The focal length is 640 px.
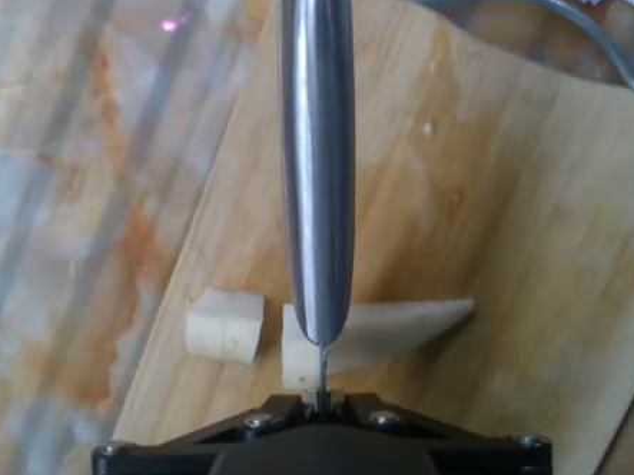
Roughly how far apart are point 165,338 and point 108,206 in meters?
0.073

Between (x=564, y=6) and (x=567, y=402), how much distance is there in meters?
0.194

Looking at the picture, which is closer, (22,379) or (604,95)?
(604,95)

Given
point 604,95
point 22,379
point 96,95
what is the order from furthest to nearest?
point 22,379
point 96,95
point 604,95

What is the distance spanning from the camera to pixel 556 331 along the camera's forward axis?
12.60 inches

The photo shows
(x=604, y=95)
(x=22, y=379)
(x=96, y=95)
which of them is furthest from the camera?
(x=22, y=379)

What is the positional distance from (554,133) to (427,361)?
0.127 metres

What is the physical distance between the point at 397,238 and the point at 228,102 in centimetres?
10.7

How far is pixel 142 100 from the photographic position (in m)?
0.321

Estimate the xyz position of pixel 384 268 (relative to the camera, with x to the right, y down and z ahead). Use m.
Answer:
(0.033, 0.015, 0.317)

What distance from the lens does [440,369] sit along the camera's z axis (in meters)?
0.326

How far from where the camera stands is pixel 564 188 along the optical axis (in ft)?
1.005

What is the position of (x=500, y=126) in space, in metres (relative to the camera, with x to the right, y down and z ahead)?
(0.086, -0.052, 0.302)

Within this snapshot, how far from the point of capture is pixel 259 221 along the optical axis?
31.5 cm

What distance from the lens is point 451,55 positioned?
296 mm

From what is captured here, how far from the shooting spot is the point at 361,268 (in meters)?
0.317

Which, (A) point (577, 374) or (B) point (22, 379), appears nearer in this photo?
(A) point (577, 374)

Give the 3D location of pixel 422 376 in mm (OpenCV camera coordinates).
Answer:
(54, 71, 327)

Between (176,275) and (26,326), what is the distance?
91 mm

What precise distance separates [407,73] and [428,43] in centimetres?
1.6

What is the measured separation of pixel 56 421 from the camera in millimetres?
357

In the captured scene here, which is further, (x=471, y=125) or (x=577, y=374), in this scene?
(x=577, y=374)

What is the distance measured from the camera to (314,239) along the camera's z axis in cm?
15.2
